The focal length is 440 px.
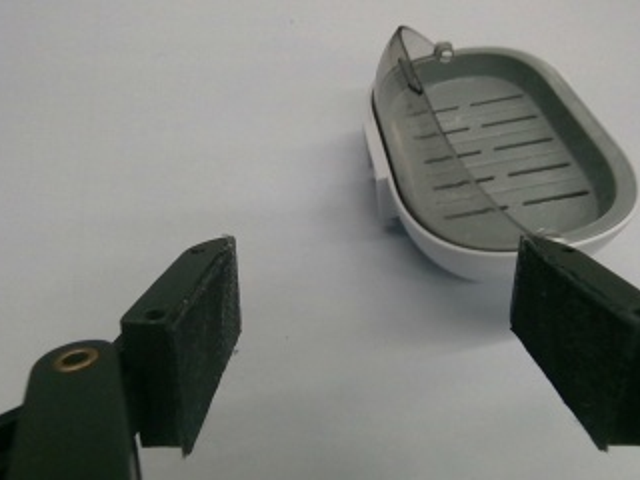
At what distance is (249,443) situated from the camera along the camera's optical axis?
0.442 feet

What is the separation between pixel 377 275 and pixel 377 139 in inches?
2.28

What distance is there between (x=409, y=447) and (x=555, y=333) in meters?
0.074

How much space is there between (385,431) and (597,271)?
88mm

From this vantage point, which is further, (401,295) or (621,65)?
(621,65)

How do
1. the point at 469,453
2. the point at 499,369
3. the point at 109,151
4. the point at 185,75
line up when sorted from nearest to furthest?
1. the point at 469,453
2. the point at 499,369
3. the point at 109,151
4. the point at 185,75

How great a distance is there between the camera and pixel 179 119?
0.763 feet

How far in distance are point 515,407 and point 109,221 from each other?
0.174m

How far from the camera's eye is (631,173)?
6.00 inches

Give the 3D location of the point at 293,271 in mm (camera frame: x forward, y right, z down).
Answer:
(177, -11, 13)

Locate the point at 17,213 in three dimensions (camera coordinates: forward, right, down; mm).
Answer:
(183, -126, -11)

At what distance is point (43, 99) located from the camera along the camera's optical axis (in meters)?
0.231

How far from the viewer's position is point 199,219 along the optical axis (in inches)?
7.48

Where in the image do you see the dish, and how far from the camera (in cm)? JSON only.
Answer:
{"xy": [511, 163], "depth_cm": 18.1}

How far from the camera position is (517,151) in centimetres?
18.4

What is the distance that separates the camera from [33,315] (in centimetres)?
15.5

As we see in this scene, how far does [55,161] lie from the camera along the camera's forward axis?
0.204 meters

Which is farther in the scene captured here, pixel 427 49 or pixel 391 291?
pixel 427 49
